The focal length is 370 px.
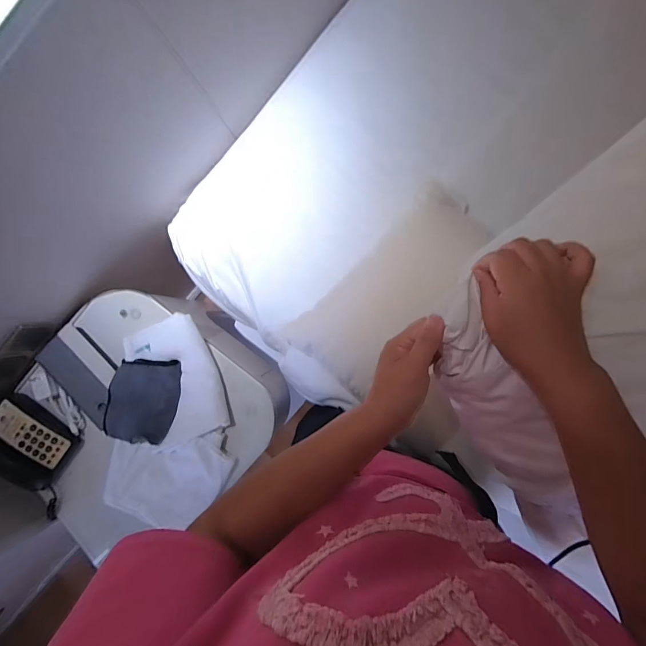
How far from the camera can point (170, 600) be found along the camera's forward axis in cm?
26.2

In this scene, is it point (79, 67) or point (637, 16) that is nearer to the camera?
point (79, 67)

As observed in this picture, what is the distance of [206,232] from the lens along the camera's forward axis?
0.840 m

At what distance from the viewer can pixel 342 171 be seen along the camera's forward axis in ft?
2.603

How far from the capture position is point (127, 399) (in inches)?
30.34

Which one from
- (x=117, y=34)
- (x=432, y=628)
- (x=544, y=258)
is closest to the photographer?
(x=432, y=628)

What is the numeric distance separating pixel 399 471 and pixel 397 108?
72.3 cm

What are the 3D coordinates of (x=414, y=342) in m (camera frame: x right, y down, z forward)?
(0.092, 0.020, 0.369)

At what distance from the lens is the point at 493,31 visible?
2.417ft

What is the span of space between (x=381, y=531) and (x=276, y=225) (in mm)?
667

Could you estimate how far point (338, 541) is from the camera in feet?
0.981

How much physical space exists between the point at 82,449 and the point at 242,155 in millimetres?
763

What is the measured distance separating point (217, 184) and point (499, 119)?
2.042 feet

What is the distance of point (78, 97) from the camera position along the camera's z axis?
22.21 inches

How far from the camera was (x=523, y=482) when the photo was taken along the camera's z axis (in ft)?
1.521

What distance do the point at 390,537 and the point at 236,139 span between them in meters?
0.853

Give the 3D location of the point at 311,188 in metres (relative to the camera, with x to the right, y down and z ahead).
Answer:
(-0.024, -0.295, 0.803)

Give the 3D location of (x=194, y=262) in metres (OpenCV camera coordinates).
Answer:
(-0.297, -0.141, 0.850)

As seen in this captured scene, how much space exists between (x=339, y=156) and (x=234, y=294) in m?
0.387

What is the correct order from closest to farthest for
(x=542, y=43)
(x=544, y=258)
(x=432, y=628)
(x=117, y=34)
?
(x=432, y=628) < (x=544, y=258) < (x=117, y=34) < (x=542, y=43)

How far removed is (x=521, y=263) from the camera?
1.064 ft

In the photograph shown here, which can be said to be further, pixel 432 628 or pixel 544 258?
pixel 544 258

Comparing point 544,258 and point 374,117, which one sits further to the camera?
point 374,117
